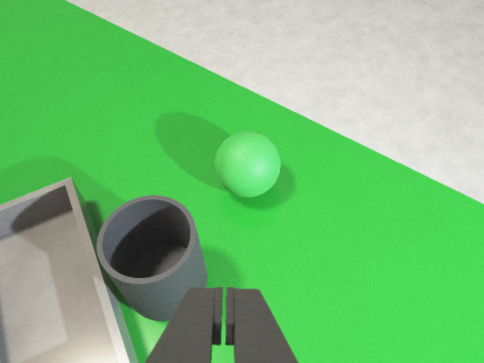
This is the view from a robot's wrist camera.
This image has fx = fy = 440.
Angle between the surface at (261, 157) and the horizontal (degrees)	36
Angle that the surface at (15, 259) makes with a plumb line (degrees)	90
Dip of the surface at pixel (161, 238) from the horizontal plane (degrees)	89
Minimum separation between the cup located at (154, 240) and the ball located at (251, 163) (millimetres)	63
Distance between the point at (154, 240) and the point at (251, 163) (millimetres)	119
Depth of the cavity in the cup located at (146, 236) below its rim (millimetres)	78
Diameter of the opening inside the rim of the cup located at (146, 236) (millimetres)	70
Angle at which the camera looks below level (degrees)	54
